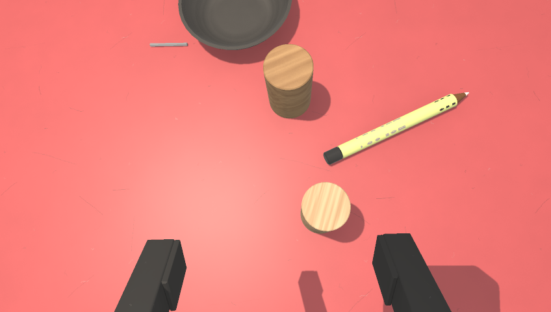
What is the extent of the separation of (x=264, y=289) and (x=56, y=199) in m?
0.195

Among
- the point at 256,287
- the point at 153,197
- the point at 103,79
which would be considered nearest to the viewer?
the point at 256,287

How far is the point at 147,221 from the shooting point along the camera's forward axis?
0.290 meters

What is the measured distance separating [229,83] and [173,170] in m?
0.093

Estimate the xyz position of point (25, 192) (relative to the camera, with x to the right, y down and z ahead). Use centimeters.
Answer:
(-22.0, 3.2, 30.2)

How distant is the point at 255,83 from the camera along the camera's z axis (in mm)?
314

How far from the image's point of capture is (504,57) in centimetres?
30.6

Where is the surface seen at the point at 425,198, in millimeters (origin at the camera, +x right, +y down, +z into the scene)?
(122, 35, 281)

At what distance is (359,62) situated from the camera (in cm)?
31.3

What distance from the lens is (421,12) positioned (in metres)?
0.322

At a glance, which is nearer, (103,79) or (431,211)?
(431,211)

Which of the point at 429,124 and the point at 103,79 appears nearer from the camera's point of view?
the point at 429,124

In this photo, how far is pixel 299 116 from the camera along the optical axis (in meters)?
0.304

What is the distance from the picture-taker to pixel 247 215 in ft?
0.938

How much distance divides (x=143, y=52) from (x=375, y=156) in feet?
0.775

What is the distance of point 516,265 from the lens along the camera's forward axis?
26.4cm

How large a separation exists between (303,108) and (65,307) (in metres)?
0.251

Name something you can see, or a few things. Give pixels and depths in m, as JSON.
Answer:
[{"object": "marker", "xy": [392, 127], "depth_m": 0.285}, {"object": "bowl", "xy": [233, 21], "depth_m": 0.327}, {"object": "cylinder", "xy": [288, 80], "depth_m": 0.248}]
